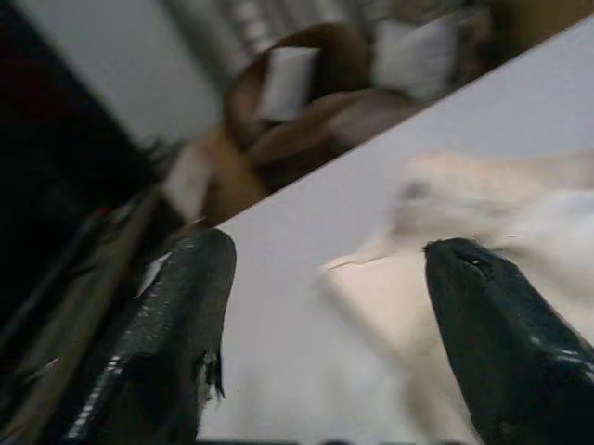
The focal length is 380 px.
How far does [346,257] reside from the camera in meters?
0.387

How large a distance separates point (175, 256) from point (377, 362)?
0.800 feet

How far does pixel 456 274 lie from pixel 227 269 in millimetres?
54

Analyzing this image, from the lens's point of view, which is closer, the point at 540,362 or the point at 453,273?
the point at 540,362

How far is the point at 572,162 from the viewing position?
336mm

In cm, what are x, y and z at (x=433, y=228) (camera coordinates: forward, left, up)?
(34.4, -12.2, -0.4)

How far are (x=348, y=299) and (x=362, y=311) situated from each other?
0.093ft

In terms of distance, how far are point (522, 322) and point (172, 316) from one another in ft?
0.195

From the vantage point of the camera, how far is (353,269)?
359 millimetres

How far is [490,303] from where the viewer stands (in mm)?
71

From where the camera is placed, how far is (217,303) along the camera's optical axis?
8.4 centimetres

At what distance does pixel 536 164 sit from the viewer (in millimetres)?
347

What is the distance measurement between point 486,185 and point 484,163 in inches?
1.23

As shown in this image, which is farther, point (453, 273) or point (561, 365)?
point (453, 273)

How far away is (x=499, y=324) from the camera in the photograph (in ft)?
0.222

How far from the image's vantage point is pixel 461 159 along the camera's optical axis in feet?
1.188

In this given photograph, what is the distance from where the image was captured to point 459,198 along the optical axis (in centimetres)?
33.9

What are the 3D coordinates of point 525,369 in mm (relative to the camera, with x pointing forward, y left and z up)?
(62, -37, -24)

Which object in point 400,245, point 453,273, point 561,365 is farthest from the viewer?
point 400,245

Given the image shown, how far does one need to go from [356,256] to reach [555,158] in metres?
0.204

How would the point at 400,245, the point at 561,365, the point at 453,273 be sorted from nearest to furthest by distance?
the point at 561,365, the point at 453,273, the point at 400,245

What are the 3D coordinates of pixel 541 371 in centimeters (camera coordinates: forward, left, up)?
(6.0, -3.9, -2.3)

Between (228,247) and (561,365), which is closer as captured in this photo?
(561,365)
